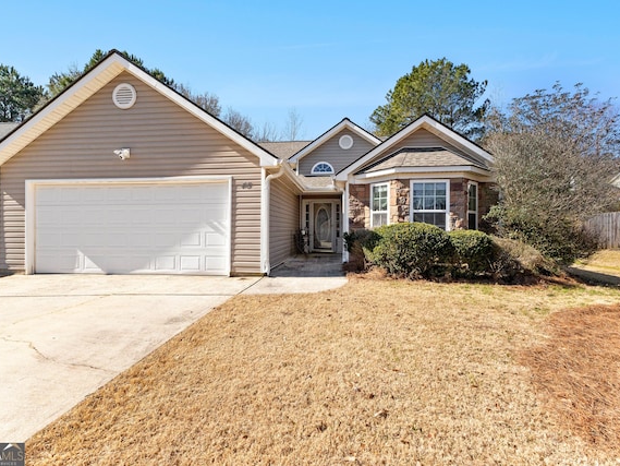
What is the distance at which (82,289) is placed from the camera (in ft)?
22.4

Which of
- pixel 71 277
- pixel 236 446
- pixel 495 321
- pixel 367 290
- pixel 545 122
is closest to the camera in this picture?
pixel 236 446

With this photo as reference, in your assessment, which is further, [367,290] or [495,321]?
[367,290]

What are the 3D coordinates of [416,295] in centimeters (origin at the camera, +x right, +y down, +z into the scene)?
(205, 119, 640)

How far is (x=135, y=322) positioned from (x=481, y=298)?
590 centimetres

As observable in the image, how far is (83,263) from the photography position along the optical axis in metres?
8.65

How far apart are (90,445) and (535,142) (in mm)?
9907

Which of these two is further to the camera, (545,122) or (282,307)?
(545,122)

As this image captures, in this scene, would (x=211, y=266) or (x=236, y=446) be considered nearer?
(x=236, y=446)

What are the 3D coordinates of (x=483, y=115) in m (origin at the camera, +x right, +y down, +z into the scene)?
(12.42, -8.45, 24.00)

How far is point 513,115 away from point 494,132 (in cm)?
157

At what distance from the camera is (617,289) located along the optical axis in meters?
7.54

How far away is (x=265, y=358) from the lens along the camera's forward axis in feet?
11.2

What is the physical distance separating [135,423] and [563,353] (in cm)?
425

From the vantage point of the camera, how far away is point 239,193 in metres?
8.26

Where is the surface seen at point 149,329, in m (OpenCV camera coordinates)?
(-2.14, 1.28, 4.39)

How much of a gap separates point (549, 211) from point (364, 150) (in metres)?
8.70

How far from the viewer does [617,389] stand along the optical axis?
291 centimetres

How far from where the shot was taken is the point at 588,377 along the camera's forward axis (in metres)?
3.13

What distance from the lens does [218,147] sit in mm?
8286

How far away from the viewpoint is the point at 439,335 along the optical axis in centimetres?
415

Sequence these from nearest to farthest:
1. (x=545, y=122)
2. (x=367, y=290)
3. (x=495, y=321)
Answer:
(x=495, y=321) < (x=367, y=290) < (x=545, y=122)

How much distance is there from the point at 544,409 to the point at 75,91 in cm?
1050
